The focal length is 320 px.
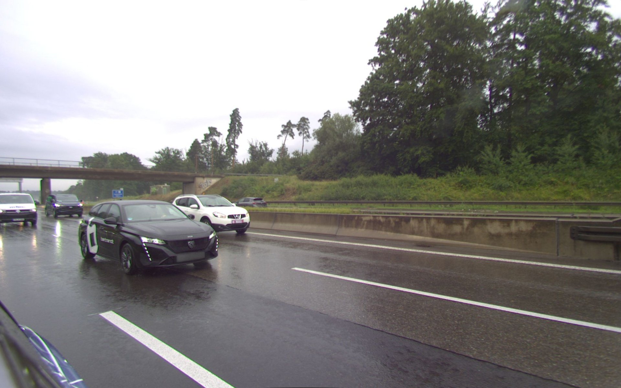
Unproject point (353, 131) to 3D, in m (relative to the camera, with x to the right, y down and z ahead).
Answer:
(8.61, -10.80, 57.91)

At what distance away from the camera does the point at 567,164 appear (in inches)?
1160

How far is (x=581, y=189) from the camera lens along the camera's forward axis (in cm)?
2735

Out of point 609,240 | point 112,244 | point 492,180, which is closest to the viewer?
point 112,244

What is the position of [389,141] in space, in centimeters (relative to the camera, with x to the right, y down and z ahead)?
(1272, -755, 4880)

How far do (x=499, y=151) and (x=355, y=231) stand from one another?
2822cm

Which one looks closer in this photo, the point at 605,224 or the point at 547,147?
the point at 605,224

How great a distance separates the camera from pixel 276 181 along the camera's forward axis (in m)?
58.6

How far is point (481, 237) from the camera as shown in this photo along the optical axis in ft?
28.8

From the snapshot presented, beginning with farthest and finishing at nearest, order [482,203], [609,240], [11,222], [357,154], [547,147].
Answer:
[357,154] > [547,147] > [482,203] > [11,222] > [609,240]

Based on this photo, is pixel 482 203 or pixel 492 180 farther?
pixel 492 180

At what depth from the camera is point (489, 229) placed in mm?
8653

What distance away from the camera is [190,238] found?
707 cm

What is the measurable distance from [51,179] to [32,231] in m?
46.9

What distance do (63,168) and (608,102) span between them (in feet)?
234

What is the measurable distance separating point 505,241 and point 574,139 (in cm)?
3746

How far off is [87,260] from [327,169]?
1997 inches

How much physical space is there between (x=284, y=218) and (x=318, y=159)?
4861cm

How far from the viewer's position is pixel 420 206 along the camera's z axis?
107 feet

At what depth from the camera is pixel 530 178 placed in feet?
99.5

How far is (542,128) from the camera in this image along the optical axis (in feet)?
124

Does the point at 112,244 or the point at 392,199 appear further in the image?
the point at 392,199

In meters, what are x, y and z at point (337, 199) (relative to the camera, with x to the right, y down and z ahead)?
(4.34, 0.84, 43.35)
